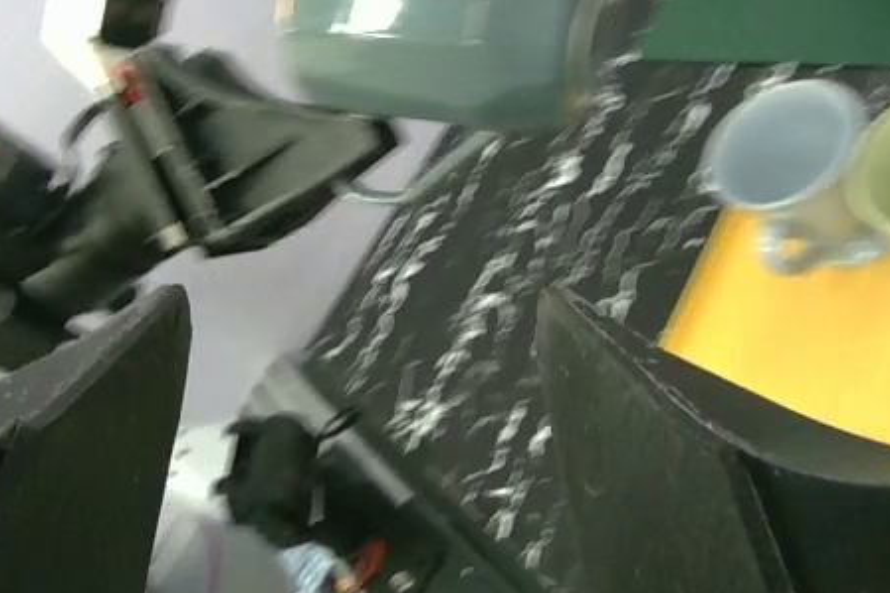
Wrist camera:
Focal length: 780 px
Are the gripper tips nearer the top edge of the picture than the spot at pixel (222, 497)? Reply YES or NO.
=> YES.
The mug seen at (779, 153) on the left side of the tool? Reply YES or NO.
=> NO.
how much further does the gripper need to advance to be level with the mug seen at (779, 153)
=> About 9.3 in.
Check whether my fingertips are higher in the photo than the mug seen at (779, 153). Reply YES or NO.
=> NO.
